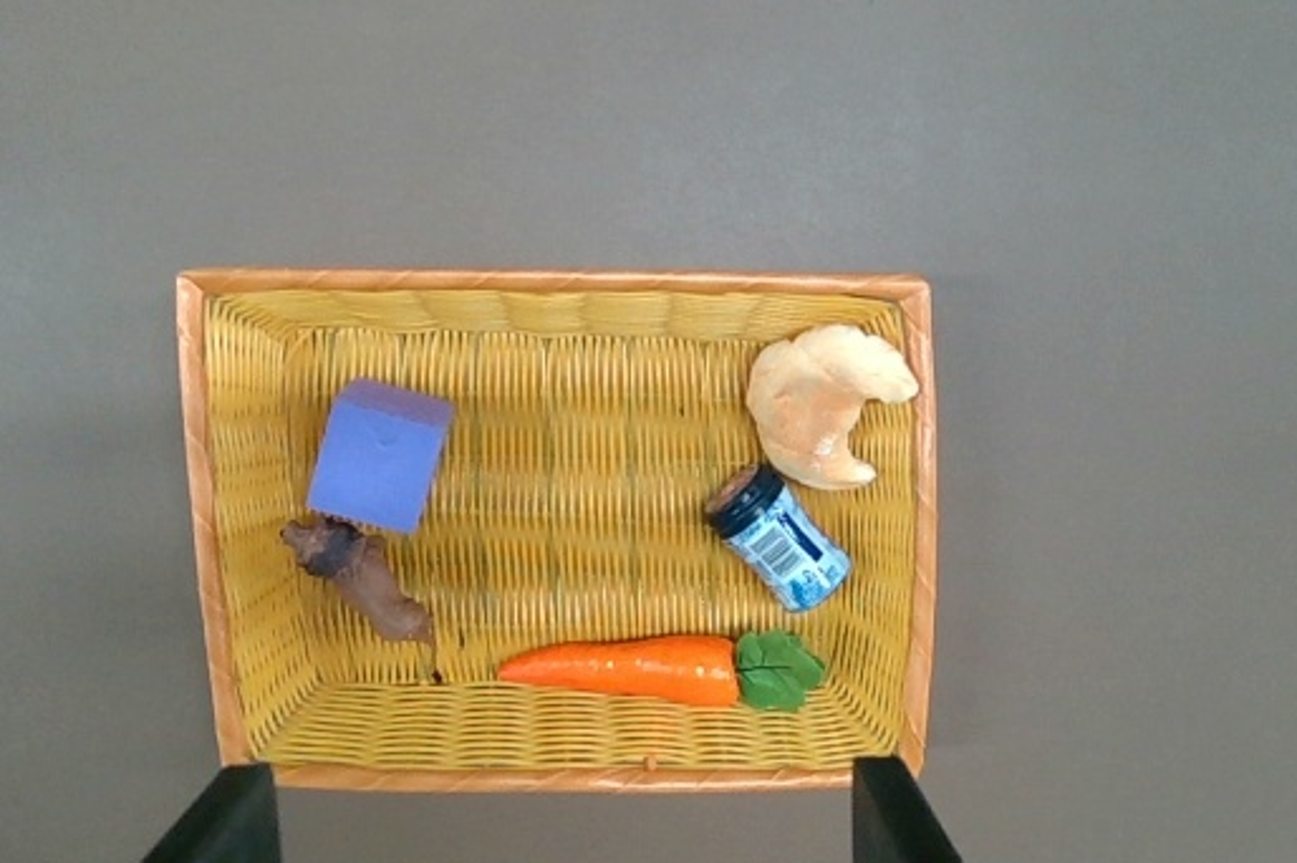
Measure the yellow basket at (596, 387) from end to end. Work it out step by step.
Real size ≈ 39.4 cm
Opposite edges: (196, 528), (935, 534)
Apparent size = √((935 - 196)² + (534 - 528)²) = 739 px
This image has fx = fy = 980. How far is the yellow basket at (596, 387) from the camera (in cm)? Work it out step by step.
Depth = focal length · real size / apparent size = 980 · 39.4 / 739 = 52.2 cm
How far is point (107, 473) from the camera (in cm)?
57.8
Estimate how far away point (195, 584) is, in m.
0.585
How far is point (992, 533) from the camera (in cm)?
59.4
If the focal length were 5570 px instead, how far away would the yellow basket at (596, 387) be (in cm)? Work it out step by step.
Depth = focal length · real size / apparent size = 5570 · 39.4 / 739 = 297.0 cm
